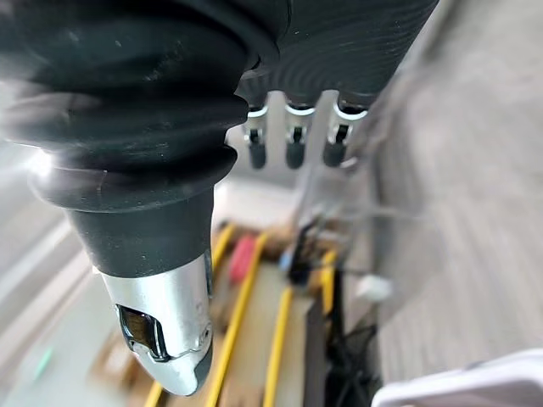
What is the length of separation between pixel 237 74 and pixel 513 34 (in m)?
1.460

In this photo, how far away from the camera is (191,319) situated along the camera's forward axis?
76mm

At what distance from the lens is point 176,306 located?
7.2cm

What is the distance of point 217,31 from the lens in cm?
4.8

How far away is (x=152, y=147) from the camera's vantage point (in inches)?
1.98

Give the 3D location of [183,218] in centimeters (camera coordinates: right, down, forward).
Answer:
(-1.9, 0.1, 6.3)

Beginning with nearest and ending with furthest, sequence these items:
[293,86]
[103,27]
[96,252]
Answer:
[103,27], [96,252], [293,86]

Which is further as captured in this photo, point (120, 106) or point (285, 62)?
point (285, 62)

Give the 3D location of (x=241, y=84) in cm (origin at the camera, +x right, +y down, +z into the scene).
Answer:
(-0.7, -4.4, 8.8)

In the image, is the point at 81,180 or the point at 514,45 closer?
the point at 81,180

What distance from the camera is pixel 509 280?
2.557 ft

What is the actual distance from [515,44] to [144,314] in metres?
1.460

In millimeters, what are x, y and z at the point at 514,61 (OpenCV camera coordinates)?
(929, -565, 915)

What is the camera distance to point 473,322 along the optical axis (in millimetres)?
884

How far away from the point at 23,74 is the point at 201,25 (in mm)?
29

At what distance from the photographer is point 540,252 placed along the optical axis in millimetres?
702

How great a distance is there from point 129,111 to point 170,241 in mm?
31

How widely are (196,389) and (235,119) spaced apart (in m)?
0.087

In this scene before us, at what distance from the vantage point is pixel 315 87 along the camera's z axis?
0.280ft

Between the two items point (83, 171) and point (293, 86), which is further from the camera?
point (293, 86)

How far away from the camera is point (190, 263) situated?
0.070m

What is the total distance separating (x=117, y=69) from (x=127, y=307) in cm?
5.7

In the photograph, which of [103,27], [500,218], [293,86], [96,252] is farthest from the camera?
[500,218]
